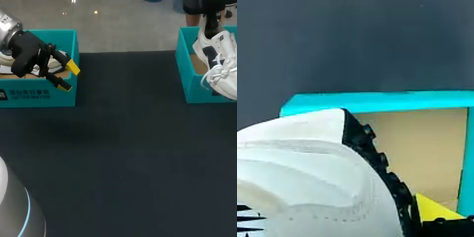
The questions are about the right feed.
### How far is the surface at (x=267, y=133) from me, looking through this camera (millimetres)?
~118 millimetres

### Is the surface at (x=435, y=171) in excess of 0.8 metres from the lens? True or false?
false

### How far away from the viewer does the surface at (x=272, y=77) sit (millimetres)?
~346 millimetres

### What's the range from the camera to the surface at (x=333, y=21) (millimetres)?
~341 millimetres

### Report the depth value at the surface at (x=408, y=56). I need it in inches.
~14.5 inches

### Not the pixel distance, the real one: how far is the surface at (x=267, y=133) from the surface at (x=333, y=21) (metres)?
~0.271 metres

